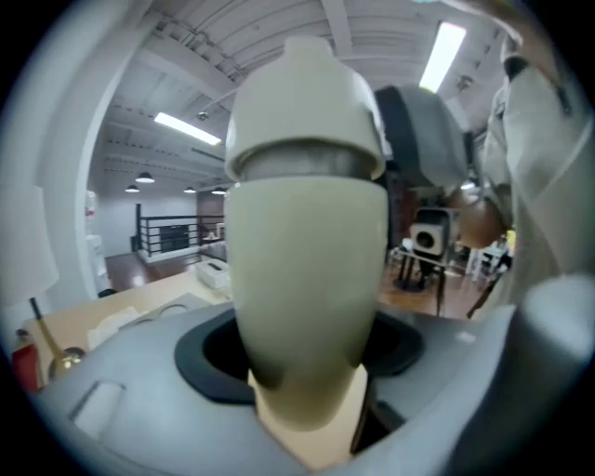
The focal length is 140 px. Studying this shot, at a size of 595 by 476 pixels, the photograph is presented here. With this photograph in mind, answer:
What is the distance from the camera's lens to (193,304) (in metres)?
0.307

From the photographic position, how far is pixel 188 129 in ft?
4.570

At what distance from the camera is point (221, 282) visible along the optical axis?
1.732 ft

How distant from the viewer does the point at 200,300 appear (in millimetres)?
328

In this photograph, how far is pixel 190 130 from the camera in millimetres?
1425
